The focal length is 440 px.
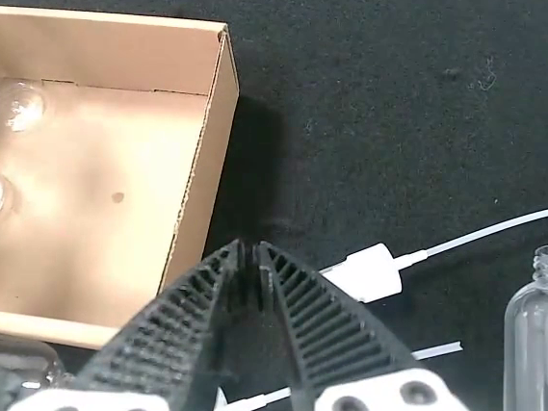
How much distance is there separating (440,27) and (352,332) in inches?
9.25

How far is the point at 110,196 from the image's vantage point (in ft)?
0.770

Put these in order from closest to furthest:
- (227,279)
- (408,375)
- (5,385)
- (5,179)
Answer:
(408,375), (227,279), (5,385), (5,179)

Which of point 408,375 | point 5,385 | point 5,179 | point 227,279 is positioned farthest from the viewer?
point 5,179

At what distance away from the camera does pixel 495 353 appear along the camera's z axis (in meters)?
0.189

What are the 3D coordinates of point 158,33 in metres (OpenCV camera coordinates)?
(-0.059, -0.089, 0.225)

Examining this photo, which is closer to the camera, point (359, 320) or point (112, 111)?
point (359, 320)

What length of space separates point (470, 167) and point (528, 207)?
33 mm

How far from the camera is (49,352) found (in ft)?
0.642

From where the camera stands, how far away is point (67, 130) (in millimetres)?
254

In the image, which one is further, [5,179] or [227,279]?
[5,179]

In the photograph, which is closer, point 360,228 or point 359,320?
point 359,320

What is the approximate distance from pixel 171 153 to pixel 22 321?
4.30 inches

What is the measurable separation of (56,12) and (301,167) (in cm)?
14.7

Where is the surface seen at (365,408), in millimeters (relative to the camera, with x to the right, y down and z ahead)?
(16, 35, 77)

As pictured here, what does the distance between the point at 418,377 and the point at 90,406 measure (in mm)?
59

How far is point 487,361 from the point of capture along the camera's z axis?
0.188m

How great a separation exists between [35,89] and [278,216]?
17.0cm

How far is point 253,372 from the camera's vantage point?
0.195 m

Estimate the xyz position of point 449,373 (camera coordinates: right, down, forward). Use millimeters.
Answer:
(75, 72, 187)

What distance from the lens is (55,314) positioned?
0.212 meters

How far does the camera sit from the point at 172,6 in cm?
29.3

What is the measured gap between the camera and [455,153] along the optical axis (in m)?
0.230
